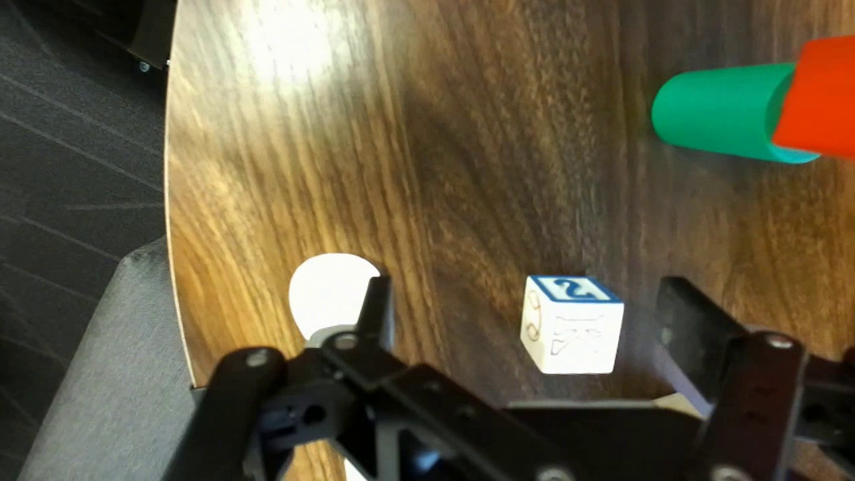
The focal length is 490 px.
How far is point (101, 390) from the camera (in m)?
0.891
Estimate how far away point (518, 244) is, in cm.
20.9
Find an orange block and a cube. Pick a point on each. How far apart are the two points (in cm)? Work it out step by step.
Orange block: at (815, 129), depth ≈ 13.0 cm
Cube: at (571, 308), depth ≈ 18.7 cm
Difference across the image ≈ 7.4 cm
Depth difference = 18.7 - 13.0 = 5.7 cm
Distance = sqrt(difference across the image^2 + depth difference^2) = sqrt(7.4^2 + 5.7^2) = 9.3 cm
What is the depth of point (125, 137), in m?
1.148
